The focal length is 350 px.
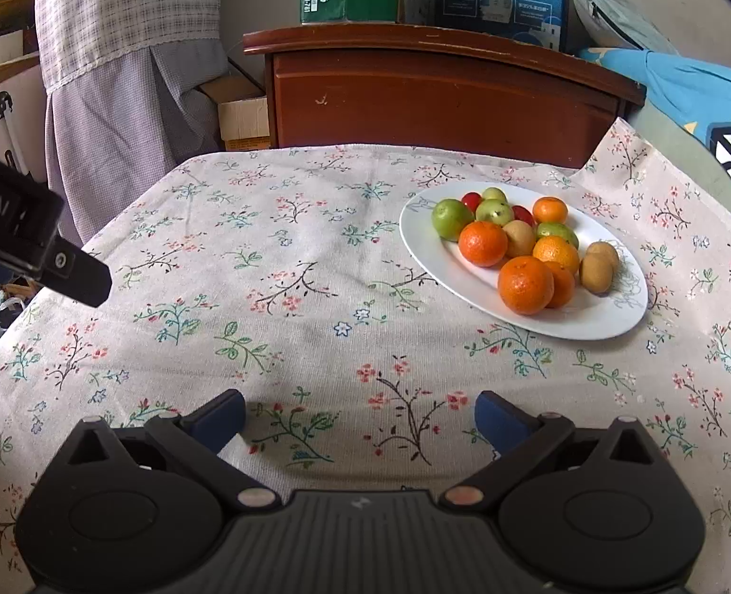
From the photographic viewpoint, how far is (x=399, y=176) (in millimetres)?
357

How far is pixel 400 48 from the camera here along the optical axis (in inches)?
12.64

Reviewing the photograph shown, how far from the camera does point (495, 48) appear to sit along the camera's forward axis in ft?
0.96

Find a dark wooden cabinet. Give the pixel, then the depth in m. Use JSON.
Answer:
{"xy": [440, 96], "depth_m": 0.357}

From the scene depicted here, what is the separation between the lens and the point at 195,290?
0.709 ft

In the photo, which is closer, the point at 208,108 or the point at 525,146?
the point at 525,146

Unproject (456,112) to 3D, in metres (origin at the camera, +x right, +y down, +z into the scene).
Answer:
(0.108, -0.219, 0.367)

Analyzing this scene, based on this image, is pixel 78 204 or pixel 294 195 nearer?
pixel 294 195

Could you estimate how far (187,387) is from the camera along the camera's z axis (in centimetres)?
15.6

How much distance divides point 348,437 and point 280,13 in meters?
0.88

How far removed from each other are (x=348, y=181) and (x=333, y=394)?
0.824 feet

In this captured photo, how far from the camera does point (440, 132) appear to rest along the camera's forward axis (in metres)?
0.39

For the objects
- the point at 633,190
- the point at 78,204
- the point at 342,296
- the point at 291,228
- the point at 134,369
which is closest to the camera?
the point at 134,369

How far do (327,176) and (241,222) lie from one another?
0.372 ft

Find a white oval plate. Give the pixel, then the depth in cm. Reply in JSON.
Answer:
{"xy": [597, 318], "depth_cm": 18.7}

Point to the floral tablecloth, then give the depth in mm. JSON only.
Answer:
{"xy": [294, 286], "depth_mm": 217}

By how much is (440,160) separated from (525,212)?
152 millimetres

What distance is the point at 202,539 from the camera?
41 millimetres

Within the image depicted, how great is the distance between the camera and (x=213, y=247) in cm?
25.7

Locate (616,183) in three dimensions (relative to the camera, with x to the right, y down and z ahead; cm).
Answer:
(30.3, -14.0, 33.2)
